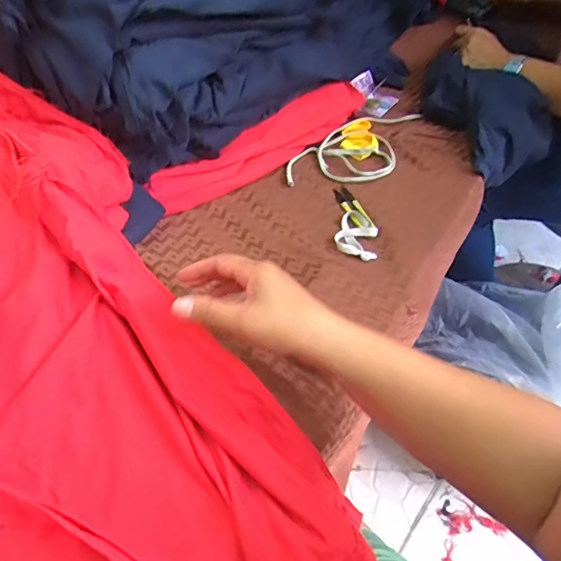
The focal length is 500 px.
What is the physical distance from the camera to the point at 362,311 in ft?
1.693

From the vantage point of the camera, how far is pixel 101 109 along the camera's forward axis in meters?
0.495

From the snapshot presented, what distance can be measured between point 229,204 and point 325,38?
31.8cm

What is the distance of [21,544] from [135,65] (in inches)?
16.75

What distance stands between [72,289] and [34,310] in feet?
0.113

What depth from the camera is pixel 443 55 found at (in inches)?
33.54

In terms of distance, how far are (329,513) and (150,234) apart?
37.6cm

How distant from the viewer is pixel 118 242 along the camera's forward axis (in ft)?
1.434

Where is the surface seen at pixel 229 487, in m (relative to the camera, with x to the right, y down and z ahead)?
(-0.039, 0.156, 0.373)

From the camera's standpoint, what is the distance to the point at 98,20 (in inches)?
17.81

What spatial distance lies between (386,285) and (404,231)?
9.2 cm

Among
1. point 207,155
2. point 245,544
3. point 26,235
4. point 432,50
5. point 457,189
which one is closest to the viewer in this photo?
point 245,544

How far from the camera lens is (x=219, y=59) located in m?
0.575

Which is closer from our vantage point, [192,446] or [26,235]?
[192,446]

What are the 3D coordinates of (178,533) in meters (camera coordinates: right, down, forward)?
(-0.073, 0.180, 0.353)

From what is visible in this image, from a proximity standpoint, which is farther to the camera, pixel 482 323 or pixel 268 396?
pixel 482 323

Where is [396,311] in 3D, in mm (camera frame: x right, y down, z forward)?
(122, 33, 520)

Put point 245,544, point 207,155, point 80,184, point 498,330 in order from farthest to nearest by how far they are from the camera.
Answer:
point 498,330
point 207,155
point 80,184
point 245,544

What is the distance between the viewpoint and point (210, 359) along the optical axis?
1.402 feet

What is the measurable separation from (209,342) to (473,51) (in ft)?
2.766

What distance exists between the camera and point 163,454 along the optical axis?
1.294 feet

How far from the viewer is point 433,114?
2.747ft

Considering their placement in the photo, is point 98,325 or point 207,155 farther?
point 207,155
